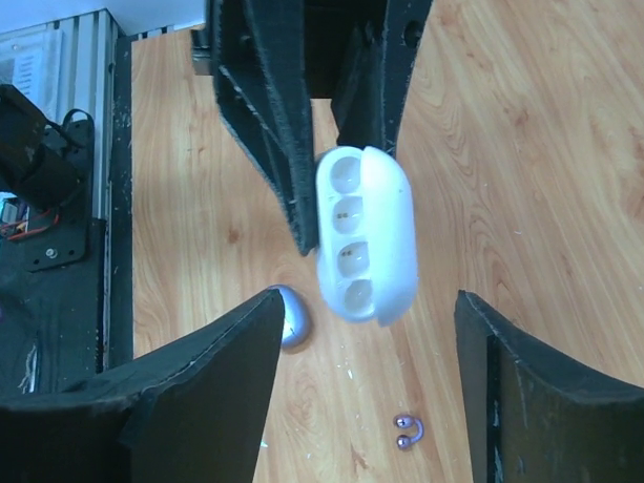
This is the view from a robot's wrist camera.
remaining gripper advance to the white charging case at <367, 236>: 2.6 cm
